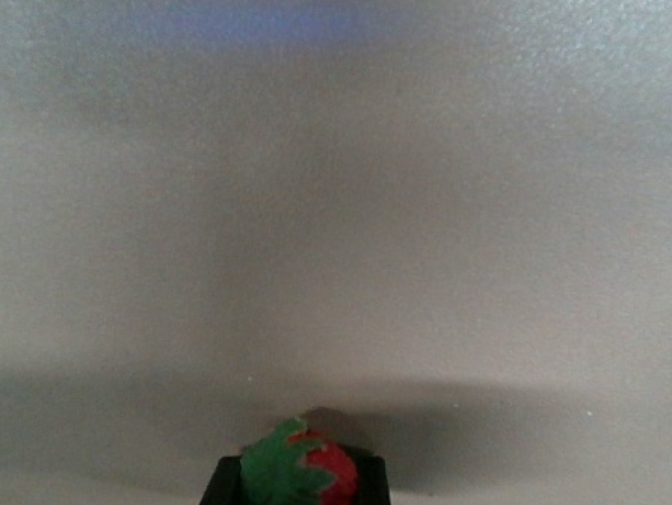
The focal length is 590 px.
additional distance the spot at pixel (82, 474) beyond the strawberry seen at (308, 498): 3.7 cm
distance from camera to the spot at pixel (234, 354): 14.3 cm
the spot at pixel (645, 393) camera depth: 13.7 cm
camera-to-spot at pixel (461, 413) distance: 14.4 cm
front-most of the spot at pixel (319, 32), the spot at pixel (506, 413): The spot at pixel (319, 32)
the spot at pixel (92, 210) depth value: 13.2 cm
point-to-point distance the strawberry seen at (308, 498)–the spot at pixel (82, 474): 7.6 cm
